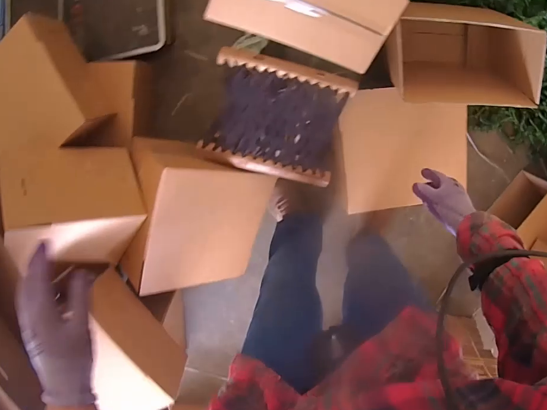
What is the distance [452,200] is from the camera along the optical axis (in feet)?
1.567

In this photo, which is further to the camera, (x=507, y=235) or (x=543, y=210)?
(x=543, y=210)

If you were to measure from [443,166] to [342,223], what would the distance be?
466 millimetres

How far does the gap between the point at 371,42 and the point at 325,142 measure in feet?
0.830

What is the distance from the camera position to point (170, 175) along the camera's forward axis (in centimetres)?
69.8

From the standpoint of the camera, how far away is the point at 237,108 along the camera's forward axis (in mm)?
785

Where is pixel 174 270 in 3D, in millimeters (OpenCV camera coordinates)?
(-214, 137, 756)

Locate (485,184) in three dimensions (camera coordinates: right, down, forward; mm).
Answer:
(722, -80, 1104)

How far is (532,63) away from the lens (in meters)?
0.637

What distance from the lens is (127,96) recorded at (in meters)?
0.808

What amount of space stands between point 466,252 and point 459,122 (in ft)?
1.742

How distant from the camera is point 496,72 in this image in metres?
0.838

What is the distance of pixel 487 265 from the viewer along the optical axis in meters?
0.383

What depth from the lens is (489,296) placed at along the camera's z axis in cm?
36.1

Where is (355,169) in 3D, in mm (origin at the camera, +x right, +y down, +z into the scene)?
(200, -88, 875)

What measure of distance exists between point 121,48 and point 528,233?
129.5 centimetres

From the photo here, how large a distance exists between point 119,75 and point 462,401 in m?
0.896

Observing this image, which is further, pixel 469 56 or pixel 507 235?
pixel 469 56

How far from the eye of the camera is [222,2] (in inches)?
24.38

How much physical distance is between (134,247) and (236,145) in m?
0.322
